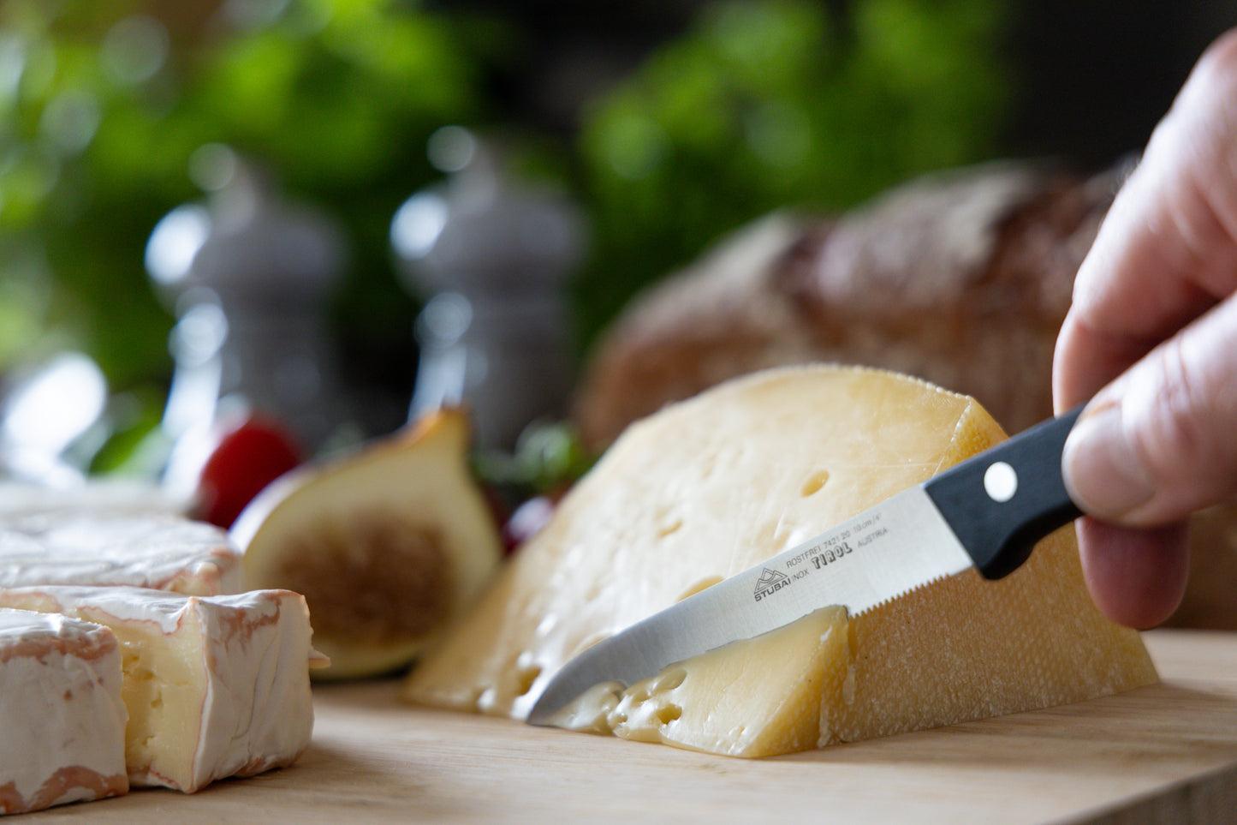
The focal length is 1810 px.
Subtracting the depth of the red tomato at pixel x=244, y=469 from that of the pepper mill at pixel x=488, y=290 gives 13 centimetres.
The wedge of semi-hard cheese at pixel x=751, y=514 sits 36 centimetres from the camera.
The halved fig has a depth from the camera of 43 centimetres.
When the surface at x=774, y=126 and the knife are compared by distance to the camera, the closer is the knife.
